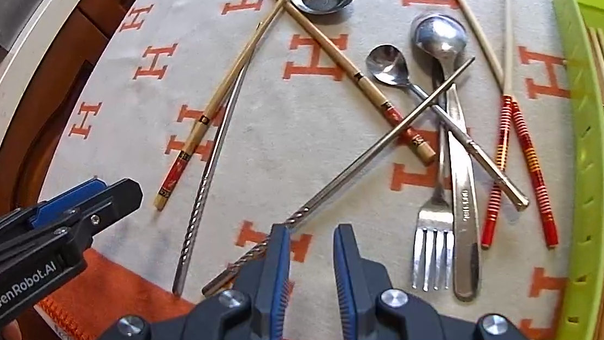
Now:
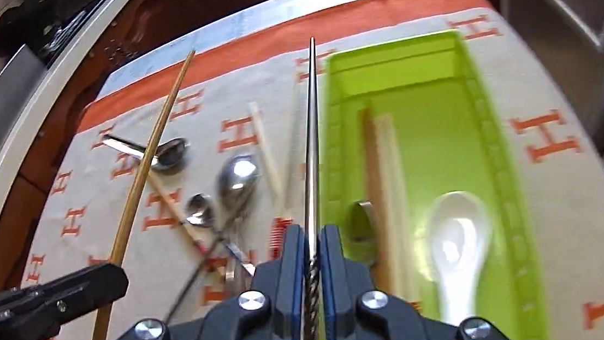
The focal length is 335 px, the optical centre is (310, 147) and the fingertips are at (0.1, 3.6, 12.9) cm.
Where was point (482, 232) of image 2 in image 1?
out of view
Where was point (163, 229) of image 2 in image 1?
[319, 80]
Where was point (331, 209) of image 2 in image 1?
[581, 104]
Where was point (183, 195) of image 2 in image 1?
[351, 44]
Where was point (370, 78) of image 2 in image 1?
out of view
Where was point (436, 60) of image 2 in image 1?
out of view
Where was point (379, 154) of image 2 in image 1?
[600, 64]
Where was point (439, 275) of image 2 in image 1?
out of view
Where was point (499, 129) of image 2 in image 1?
out of view
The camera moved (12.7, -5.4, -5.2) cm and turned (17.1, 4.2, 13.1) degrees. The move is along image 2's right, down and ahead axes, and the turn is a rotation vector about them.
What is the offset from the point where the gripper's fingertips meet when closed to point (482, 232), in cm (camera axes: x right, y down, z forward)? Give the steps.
Same point in image 1: out of view, so can't triangulate
Estimated depth: about 18.0 cm
Right of the camera: about 10.5 cm
Down from the camera: about 5.2 cm
From the fingertips = (right, down, depth) - fingertips = (10.5, 5.2, 18.0) - (0.1, 3.6, 12.9) = (10.4, 1.6, 5.1) cm
Is that point where the fingertips would close? no
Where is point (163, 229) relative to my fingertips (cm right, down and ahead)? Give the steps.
Same point in image 1: (319, 80)
Lens distortion: too large to triangulate
Estimated depth: about 28.9 cm
Right of the camera: about -13.9 cm
Down from the camera: about 7.8 cm
From the fingertips = (right, down, depth) - fingertips = (-13.9, 7.8, 28.9) - (0.1, 3.6, 12.9) = (-14.0, 4.2, 16.0) cm
Is that point where the fingertips would close? no
